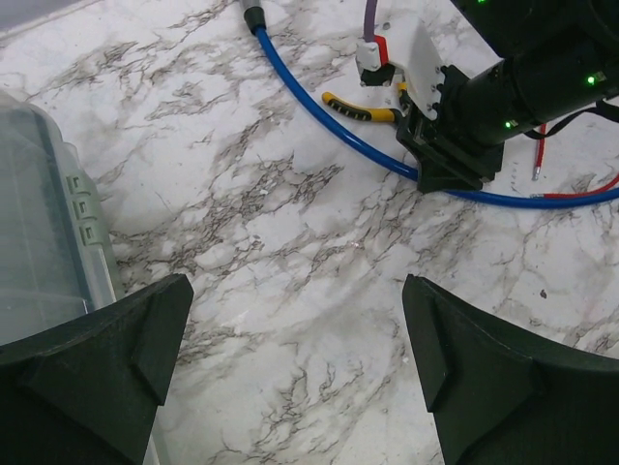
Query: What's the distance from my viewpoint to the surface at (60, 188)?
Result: Roughly 26.4 centimetres.
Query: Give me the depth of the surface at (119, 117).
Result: I'd say 40.7 centimetres.
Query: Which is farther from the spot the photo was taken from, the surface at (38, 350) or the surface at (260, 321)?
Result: That's the surface at (260, 321).
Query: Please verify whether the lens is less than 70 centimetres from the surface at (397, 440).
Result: Yes.
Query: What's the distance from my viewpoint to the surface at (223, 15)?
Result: It's 45.5 centimetres away.
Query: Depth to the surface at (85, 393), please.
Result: The depth is 8.3 centimetres.
